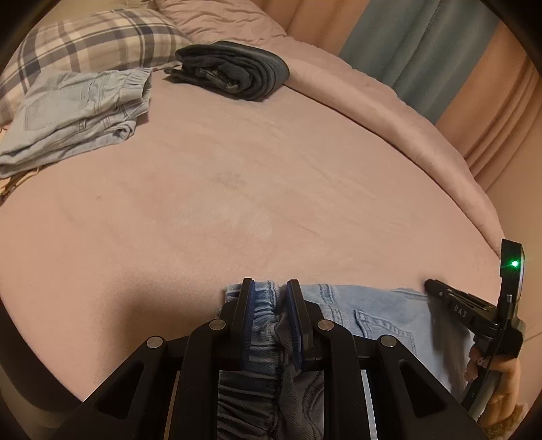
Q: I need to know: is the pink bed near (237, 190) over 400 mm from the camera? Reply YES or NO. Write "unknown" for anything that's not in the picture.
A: NO.
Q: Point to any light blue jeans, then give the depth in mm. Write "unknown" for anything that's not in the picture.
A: (379, 315), 148 mm
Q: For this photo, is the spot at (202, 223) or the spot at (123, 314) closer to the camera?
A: The spot at (123, 314).
